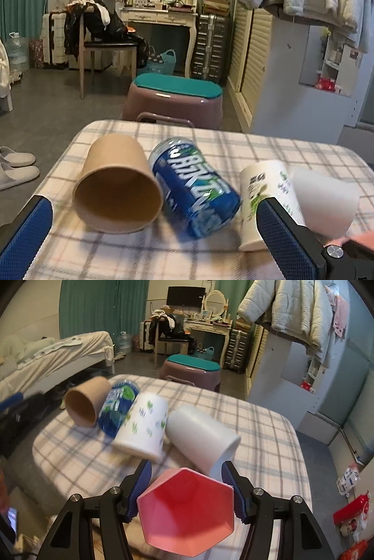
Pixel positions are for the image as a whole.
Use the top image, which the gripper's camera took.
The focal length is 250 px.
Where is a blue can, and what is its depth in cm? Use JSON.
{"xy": [193, 187], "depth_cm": 23.2}
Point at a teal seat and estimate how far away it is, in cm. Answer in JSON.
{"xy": [175, 97], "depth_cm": 77.5}
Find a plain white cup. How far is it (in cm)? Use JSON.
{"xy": [323, 201], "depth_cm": 21.9}
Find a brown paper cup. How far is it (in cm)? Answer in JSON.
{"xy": [119, 185], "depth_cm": 29.4}
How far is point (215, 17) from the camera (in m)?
2.08
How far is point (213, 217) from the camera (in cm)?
22.0
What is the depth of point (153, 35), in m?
2.45
